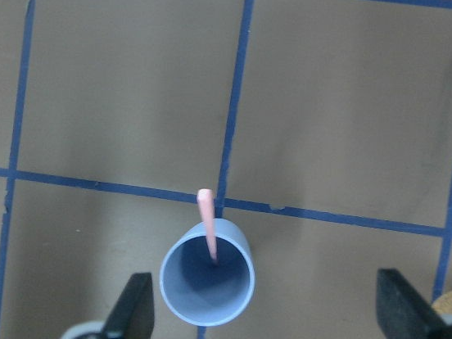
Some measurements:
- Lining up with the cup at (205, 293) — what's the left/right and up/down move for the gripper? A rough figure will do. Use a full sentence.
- Lining the jaws up with the cup at (205, 293) requires a translation of 41 mm to the left and 110 mm down.
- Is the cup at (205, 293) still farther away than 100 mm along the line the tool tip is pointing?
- Yes
